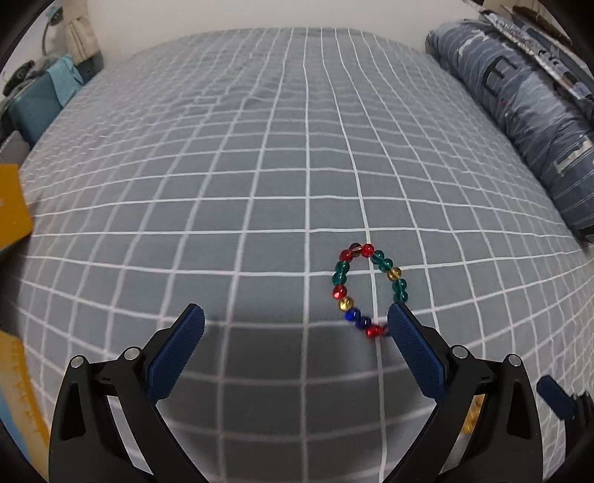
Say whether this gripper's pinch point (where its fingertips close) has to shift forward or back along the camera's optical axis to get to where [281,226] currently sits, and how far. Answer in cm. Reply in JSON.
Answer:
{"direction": "forward", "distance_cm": 5.0}

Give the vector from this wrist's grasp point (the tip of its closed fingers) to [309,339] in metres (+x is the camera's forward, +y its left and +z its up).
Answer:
(0.004, -0.009, -0.025)

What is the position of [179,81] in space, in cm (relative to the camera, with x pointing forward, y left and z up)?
(38.7, 27.4, 38.4)

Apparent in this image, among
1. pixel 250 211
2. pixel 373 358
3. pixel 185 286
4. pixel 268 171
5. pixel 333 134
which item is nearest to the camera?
pixel 373 358

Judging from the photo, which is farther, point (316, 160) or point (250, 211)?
point (316, 160)

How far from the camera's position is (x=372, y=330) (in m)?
0.135

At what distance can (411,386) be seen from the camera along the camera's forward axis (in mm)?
115

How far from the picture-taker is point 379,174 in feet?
0.741

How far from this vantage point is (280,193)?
0.202m

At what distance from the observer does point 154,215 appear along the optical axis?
18.1cm

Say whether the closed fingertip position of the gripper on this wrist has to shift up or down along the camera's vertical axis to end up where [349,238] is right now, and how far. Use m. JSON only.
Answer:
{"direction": "up", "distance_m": 0.039}

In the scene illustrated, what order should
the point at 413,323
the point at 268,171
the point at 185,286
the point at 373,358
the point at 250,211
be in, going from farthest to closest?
the point at 268,171, the point at 250,211, the point at 185,286, the point at 373,358, the point at 413,323

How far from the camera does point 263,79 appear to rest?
366 millimetres

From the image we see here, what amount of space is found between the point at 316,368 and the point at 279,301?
0.164 feet

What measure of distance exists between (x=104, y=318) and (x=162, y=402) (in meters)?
0.081

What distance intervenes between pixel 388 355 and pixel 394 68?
68.9 cm

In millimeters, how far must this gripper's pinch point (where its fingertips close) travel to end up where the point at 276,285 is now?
27

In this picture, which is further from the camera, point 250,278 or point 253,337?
point 250,278

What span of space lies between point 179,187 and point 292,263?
0.139 m

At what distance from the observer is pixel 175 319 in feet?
0.443

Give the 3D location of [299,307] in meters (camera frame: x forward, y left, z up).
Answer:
(0.146, -0.003, -0.041)

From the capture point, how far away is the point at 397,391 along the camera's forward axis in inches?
4.50

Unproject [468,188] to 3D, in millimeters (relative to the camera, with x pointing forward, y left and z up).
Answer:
(230, -227, 72)

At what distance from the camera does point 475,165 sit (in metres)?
0.266

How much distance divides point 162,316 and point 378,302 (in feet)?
0.498

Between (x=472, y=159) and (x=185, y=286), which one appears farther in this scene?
(x=472, y=159)

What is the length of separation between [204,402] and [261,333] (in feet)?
0.198
